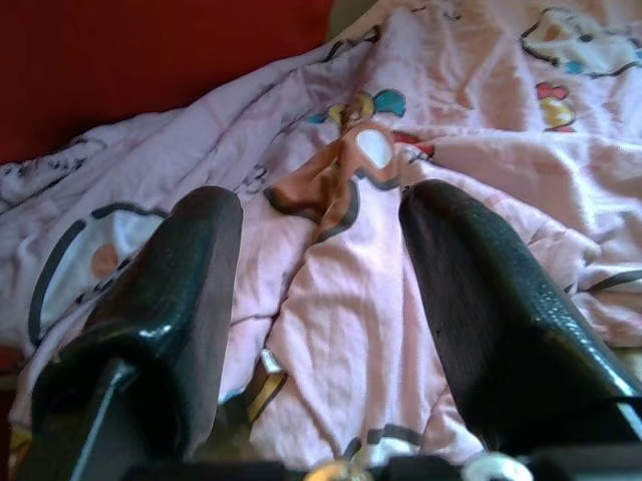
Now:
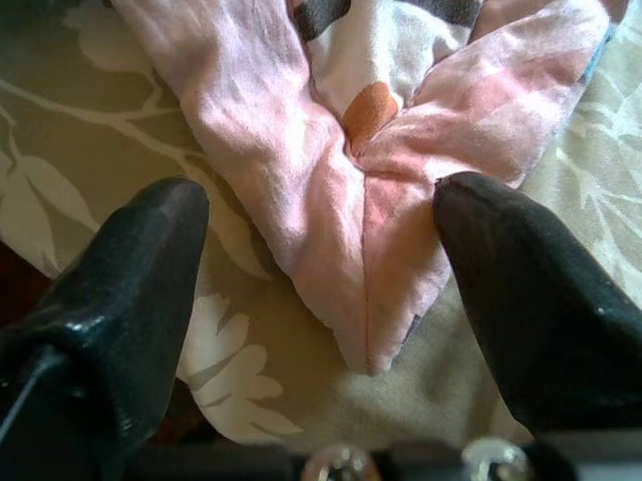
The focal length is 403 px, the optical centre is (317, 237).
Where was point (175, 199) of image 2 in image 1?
on the gripper
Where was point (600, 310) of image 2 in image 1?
on the gripper
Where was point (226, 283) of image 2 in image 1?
out of view
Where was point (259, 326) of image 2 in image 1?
out of view
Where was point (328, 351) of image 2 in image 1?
out of view
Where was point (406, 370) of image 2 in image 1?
out of view
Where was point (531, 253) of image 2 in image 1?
on the gripper
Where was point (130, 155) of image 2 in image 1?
out of view
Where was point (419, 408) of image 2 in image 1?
out of view
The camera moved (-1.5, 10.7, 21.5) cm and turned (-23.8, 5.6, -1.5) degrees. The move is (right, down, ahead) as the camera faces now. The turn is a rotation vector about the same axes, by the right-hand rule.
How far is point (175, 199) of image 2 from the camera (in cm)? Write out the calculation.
In image 1: it moves with the camera, so can't triangulate
Depth by eye: about 7.9 cm
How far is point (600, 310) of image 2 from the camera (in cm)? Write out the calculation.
In image 1: it moves with the camera, so can't triangulate
Depth by eye: about 5.5 cm
